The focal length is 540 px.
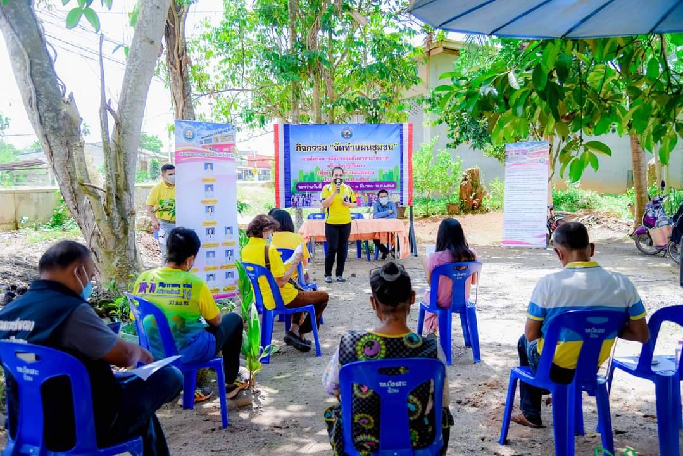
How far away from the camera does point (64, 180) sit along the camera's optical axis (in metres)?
5.20

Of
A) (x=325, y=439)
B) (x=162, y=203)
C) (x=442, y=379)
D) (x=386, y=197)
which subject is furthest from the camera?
(x=386, y=197)

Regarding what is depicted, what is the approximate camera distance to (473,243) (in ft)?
42.9

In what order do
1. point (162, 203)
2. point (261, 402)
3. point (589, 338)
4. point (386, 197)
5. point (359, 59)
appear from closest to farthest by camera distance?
point (589, 338), point (261, 402), point (162, 203), point (386, 197), point (359, 59)

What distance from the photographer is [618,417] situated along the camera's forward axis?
3.31 m

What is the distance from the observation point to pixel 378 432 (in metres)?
2.10

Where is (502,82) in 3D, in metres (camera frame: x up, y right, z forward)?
(0.69, 0.77, 2.55)

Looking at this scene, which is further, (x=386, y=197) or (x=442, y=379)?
(x=386, y=197)

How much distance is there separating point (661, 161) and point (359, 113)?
9.63 meters

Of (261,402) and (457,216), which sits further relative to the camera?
(457,216)

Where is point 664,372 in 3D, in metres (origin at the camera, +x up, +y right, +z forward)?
(-0.72, 1.61, 2.66)

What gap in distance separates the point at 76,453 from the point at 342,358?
112 cm

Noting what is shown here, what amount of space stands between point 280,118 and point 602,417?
1283 centimetres

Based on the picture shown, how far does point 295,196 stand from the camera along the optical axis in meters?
10.1

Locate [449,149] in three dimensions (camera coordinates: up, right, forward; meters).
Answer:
(2.80, 3.86, 19.20)

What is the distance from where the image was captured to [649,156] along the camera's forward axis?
1867 centimetres

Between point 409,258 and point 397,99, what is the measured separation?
4323mm

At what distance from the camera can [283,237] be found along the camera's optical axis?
5.41 metres

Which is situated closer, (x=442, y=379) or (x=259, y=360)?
(x=442, y=379)

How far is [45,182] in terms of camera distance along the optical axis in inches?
1122

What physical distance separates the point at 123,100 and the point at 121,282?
5.95 feet

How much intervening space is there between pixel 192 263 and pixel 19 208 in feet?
37.9

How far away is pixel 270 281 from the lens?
4.46m
